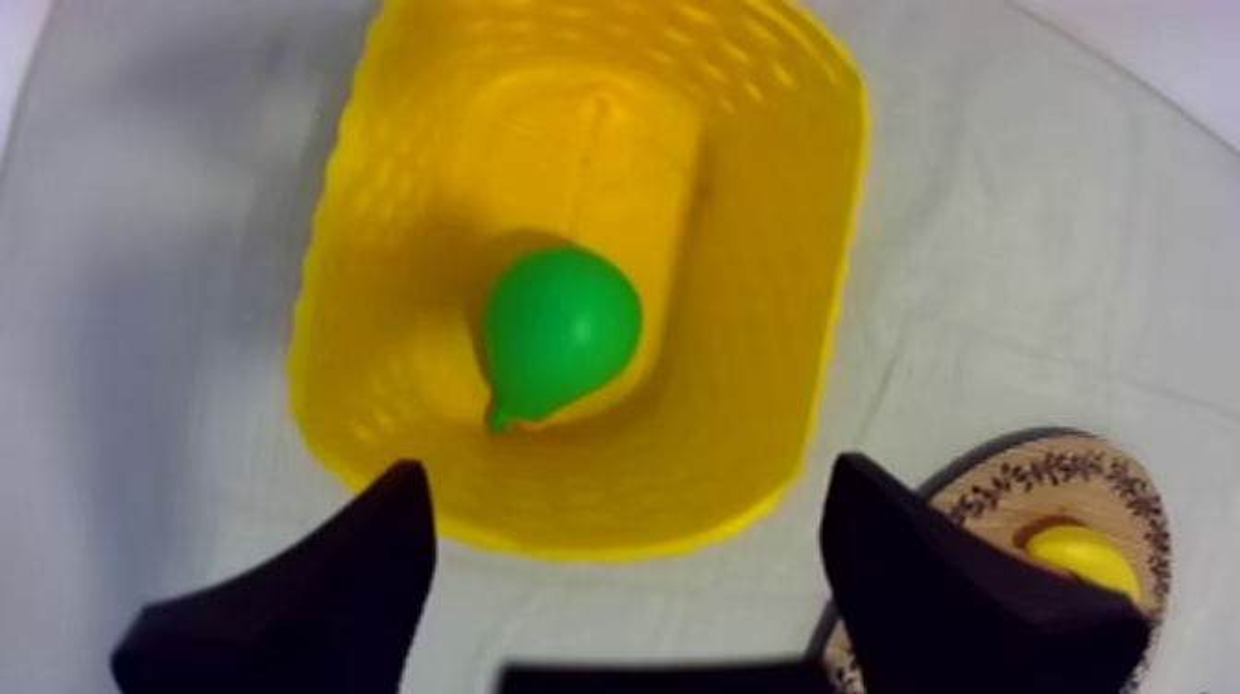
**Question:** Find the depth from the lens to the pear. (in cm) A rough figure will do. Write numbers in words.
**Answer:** Twenty-nine centimetres

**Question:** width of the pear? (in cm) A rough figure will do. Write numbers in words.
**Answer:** Seven centimetres

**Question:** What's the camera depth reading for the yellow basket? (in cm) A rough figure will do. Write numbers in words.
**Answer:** Thirty centimetres

